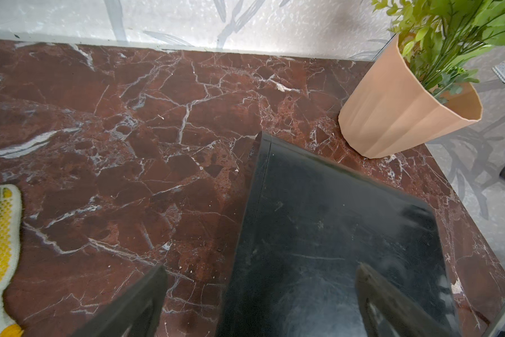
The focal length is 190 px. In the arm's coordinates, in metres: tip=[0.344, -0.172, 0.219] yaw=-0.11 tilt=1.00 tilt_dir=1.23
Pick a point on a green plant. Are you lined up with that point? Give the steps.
Green plant: pixel (447, 31)
Going straight down, the gripper lands at: (212, 275)
Offset right in the picture ~ 0.292 m
Offset up in the picture ~ 0.309 m
Picture right, in the arm's axes = (cos(yaw), sin(yaw)) = (cos(-0.11), sin(-0.11)) = (0.994, -0.110)
Picture up, in the arm's axes = (-sin(yaw), cos(yaw)) = (0.110, 0.994)
Move = offset right * picture right + offset up * picture up = 0.292 * (0.994, -0.110) + 0.309 * (0.110, 0.994) = (0.324, 0.275) m
Target = tip + move = (0.344, -0.172) + (0.324, 0.275) = (0.668, 0.103) m
Distance to move = sqrt(0.324**2 + 0.275**2) = 0.425 m
Lined up (within 0.02 m)? 0.425 >= 0.02, so no
